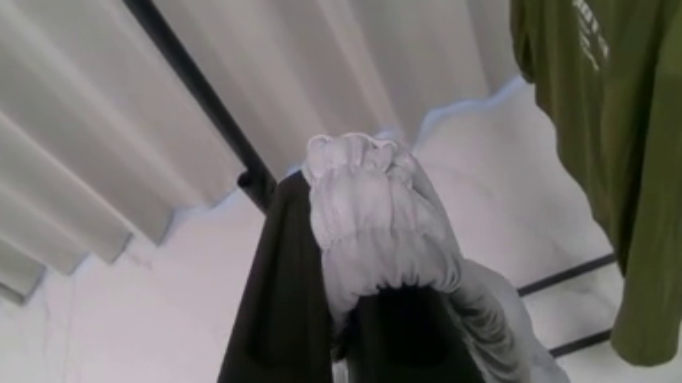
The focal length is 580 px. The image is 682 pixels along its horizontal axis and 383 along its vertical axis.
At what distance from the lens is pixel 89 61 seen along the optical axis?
1.22 meters

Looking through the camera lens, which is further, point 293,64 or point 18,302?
point 18,302

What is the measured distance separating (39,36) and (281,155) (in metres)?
0.69

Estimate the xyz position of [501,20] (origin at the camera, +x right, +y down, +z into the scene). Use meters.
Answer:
(0.365, -0.396, 1.393)

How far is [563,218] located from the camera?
4.339ft

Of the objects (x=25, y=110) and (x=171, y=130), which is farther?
(x=171, y=130)

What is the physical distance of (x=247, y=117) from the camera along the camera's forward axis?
1453 mm

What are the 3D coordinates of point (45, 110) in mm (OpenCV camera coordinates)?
(-698, -191, 1289)

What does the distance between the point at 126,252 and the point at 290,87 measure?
2.429ft

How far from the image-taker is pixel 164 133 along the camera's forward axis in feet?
4.74

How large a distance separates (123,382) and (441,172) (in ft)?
3.25

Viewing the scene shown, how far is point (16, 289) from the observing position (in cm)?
170.4

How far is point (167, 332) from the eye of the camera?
1498mm

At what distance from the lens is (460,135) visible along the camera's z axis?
1.54m

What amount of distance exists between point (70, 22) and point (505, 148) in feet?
3.43

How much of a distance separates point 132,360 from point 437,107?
1064mm

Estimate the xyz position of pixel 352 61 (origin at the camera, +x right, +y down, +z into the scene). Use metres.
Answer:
(0.023, -0.313, 1.407)

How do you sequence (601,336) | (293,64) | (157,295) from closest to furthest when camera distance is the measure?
(601,336) → (293,64) → (157,295)

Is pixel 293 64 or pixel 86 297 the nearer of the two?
pixel 293 64

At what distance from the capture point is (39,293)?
1727mm

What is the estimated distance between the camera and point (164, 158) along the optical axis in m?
1.50

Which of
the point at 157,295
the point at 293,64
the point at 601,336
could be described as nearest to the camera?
the point at 601,336

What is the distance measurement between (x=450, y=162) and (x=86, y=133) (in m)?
0.92
